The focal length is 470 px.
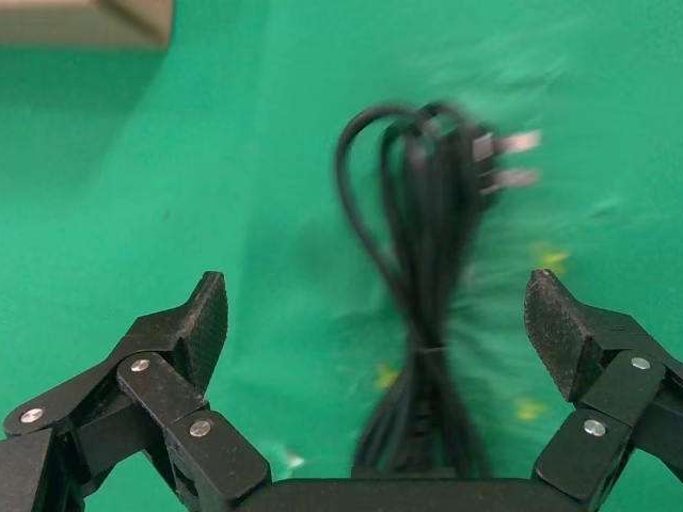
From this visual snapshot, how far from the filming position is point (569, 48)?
212 millimetres

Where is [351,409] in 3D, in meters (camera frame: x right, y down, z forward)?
(0.005, 0.082, 0.247)

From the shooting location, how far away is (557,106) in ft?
0.705

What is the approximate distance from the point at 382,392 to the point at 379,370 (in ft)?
0.036

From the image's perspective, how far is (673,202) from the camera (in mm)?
204

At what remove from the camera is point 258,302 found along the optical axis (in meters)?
0.259

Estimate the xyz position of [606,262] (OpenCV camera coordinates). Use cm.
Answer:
(12.3, 0.3, 21.2)

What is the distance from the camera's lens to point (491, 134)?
0.223 metres

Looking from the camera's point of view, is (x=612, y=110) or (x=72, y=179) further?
(x=72, y=179)

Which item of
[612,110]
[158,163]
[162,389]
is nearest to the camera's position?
[162,389]

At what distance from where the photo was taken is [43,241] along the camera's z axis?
29.6cm

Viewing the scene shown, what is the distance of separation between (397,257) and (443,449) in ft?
0.319

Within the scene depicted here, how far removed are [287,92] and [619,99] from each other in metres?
0.161

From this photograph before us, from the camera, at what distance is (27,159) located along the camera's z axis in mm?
298

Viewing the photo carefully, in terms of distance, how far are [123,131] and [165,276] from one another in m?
0.091

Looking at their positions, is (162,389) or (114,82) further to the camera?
(114,82)

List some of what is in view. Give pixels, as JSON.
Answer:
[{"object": "cable", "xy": [428, 246]}]

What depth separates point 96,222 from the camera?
0.934 feet
